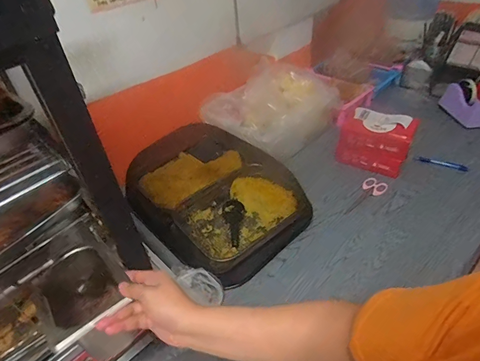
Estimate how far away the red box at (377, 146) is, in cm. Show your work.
Opposite edges: (340, 129), (409, 149)
True span ~ 20.1 cm
Span in pixels = sqrt((409 - 340)**2 + (149 - 129)**2) = 72 px
Focal length ~ 340 px
Depth = focal length * true span / span in pixels = 340 * 20.1 / 72 = 94.9 cm
